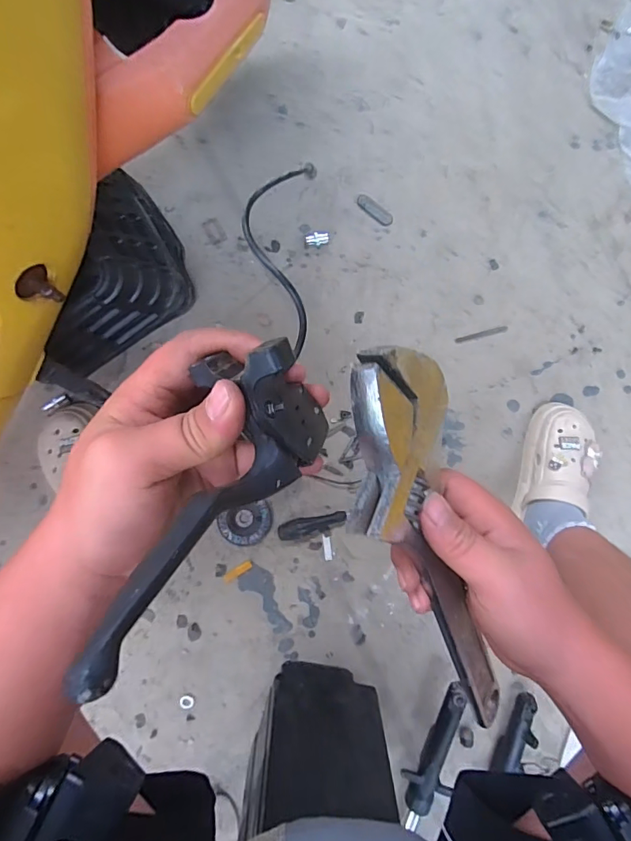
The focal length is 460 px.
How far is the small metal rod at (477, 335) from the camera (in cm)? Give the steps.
Opposite edges: (454, 342), (507, 328)
Real span: about 9.6 cm
Apparent span = sqrt((507 - 454)^2 + (342 - 328)^2) = 55 px
Distance = focal length * real span / apparent span = 460 * 9.6 / 55 = 80.3 cm
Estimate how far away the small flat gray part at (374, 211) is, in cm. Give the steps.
Opposite edges: (357, 196), (391, 224)
Real span: about 7.6 cm
Apparent span = sqrt((391 - 357)^2 + (224 - 196)^2) = 44 px
Distance = focal length * real span / apparent span = 460 * 7.6 / 44 = 79.5 cm
